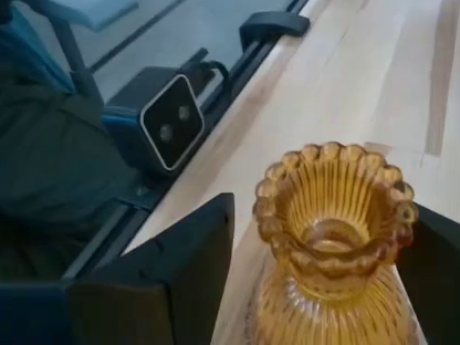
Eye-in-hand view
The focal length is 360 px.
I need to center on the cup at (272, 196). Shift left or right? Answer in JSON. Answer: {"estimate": "left"}
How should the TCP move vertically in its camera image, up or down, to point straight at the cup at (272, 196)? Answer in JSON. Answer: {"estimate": "up"}
